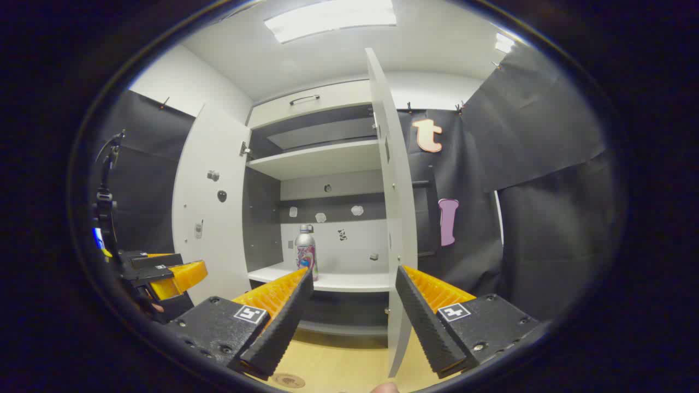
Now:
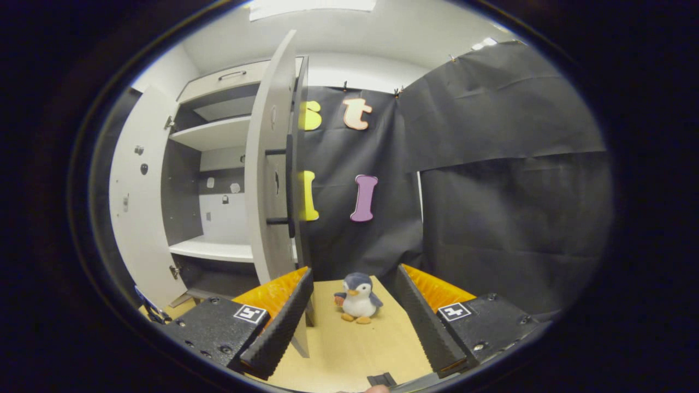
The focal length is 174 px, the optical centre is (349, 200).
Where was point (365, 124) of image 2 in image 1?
[438, 146]
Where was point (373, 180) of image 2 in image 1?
[455, 203]
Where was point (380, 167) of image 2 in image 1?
[460, 189]
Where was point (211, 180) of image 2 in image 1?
[293, 209]
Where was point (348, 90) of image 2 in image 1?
[413, 112]
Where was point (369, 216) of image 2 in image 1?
[451, 240]
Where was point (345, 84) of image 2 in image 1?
[409, 105]
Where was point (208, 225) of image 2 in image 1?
[289, 253]
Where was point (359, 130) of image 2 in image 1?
[434, 153]
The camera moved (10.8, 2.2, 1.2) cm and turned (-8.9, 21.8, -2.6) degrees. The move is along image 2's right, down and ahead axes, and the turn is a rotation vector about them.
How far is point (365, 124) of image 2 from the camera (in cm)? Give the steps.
Same point in image 1: (438, 146)
Lens distortion: too large to triangulate
Depth ≈ 105.9 cm
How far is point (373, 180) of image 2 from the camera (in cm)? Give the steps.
Same point in image 1: (455, 203)
Lens distortion: too large to triangulate
Depth ≈ 106.7 cm
